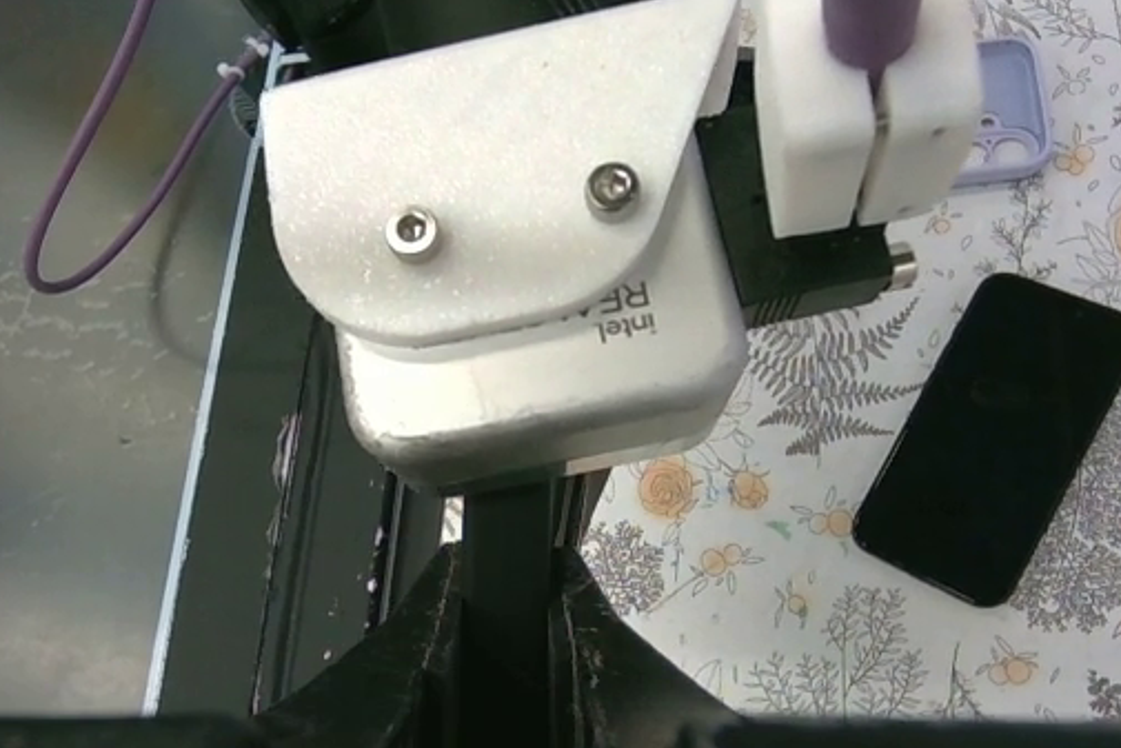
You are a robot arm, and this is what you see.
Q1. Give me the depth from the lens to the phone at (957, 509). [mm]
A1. 384

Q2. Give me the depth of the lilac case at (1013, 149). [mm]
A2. 421

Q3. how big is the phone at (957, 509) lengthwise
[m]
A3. 0.146

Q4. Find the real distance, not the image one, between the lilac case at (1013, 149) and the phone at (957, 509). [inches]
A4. 7.2

